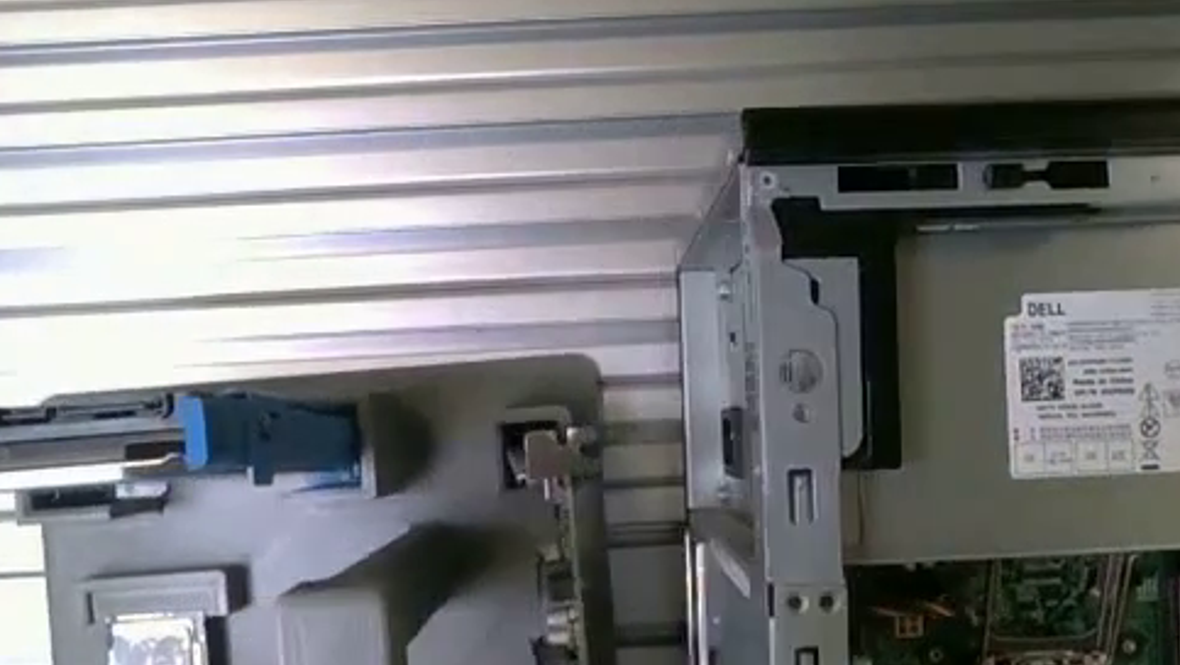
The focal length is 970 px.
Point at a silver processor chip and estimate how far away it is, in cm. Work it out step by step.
Pixel: (155, 646)
Edge pixels: (108, 663), (206, 663)
Span in the image = 206 - 108 = 98 px
Physical span ~ 3.6 cm
Distance from the camera = focal length * physical span / span in the image = 970 * 3.6 / 98 = 35.6 cm
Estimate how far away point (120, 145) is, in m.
0.374
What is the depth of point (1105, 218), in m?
0.220
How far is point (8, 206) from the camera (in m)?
0.373
